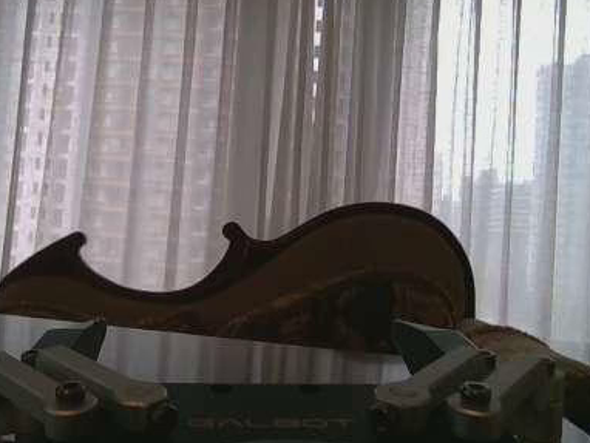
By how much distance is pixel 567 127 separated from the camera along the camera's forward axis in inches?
105.90

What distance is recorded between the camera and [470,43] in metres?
2.71

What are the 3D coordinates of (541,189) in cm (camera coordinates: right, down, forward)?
(103.1, -14.1, 268.0)

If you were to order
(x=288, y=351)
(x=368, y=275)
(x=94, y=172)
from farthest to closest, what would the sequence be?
(x=94, y=172)
(x=368, y=275)
(x=288, y=351)

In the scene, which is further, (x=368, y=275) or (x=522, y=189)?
(x=522, y=189)

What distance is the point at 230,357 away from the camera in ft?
2.25

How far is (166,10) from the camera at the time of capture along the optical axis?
2665 millimetres

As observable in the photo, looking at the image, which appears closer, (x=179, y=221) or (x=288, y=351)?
(x=288, y=351)

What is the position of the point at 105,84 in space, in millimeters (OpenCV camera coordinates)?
(-863, -629, 2653)

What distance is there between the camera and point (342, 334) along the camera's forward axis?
1760 mm

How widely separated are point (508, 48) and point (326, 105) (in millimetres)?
823

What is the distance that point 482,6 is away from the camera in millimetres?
2712

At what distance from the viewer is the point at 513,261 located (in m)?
2.67

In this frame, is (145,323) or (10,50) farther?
(10,50)

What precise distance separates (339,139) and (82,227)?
120.2cm

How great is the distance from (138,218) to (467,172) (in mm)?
1447

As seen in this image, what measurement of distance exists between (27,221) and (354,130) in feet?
5.02

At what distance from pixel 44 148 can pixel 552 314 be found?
2.31 meters

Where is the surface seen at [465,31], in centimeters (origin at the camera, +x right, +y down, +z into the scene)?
(74.3, -83.8, 271.1)

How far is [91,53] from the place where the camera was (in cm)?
265.4

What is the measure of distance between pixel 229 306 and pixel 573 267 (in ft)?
5.00

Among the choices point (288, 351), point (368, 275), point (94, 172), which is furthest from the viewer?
point (94, 172)

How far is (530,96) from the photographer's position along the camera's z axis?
2696 millimetres
